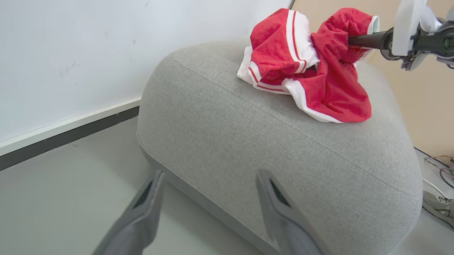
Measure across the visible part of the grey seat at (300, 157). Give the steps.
Real size ~ 54.4 cm
Opposite edges: (137, 126), (421, 181)
Size in pixels = sqrt((421 - 137)**2 + (181 - 126)**2) = 289 px
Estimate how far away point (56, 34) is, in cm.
44.1
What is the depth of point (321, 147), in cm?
35.2
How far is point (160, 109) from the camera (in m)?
0.451
